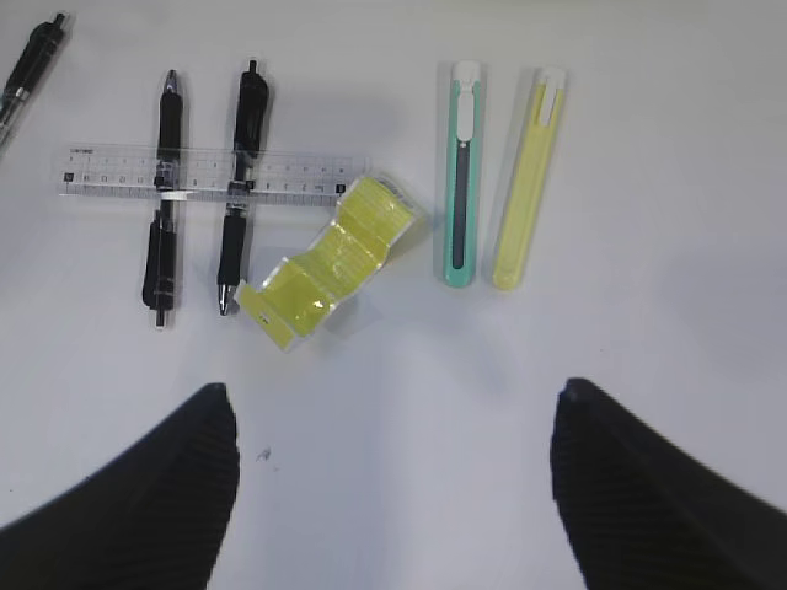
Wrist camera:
Input: Quick sanity check: is the ruler at 203,172 closer than 13cm to the end effector tips?
Output: no
Input: Ignoring left-right and up-down, how far ahead of the fingers along the gripper's axis is the yellow waste paper at 330,261?
Output: 20.7cm
Input: Is the robot's tool lined up with the yellow waste paper at 330,261, allowing 5cm of error?
Output: no
